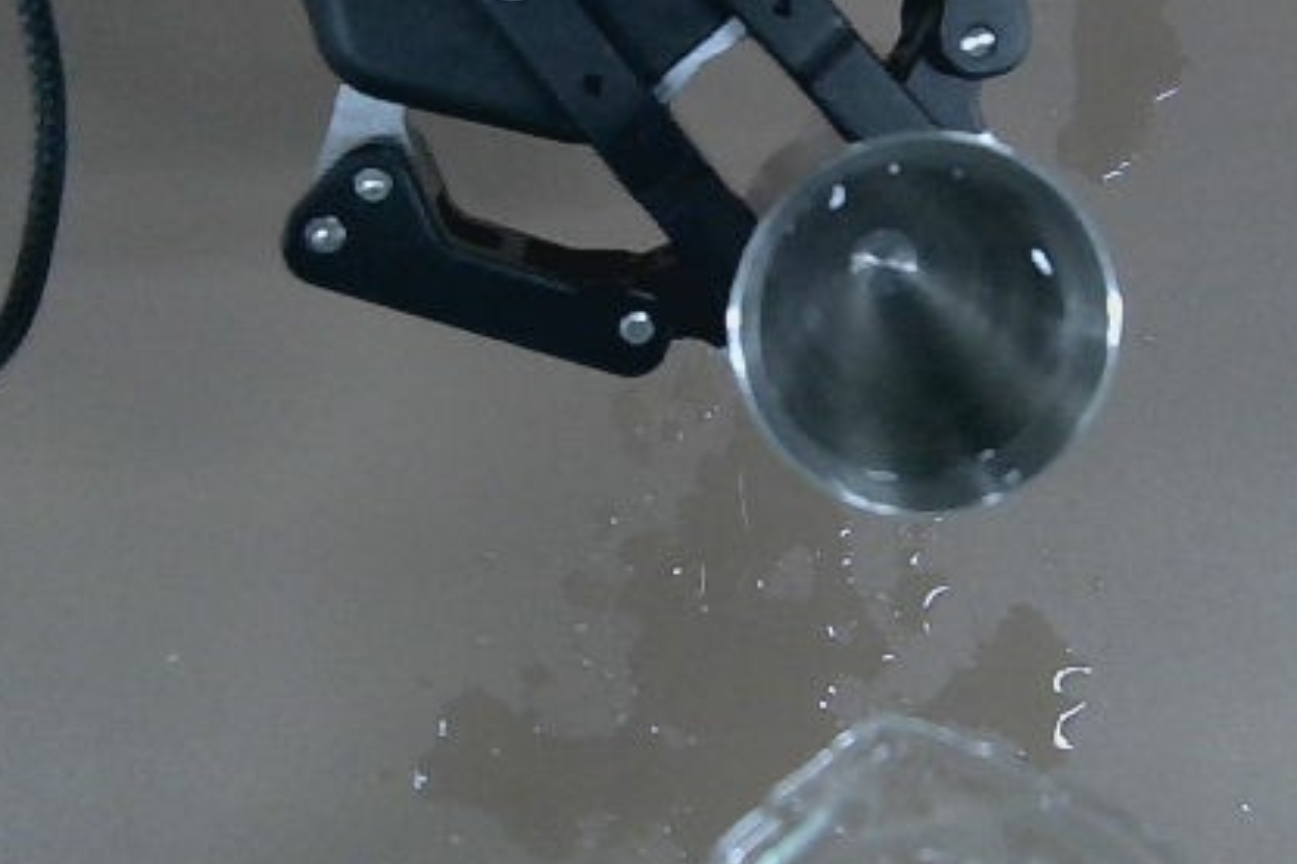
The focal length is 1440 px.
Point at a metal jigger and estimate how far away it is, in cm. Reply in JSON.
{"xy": [924, 313], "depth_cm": 19.9}
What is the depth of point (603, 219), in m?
0.396
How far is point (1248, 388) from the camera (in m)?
0.408
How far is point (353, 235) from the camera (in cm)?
21.1
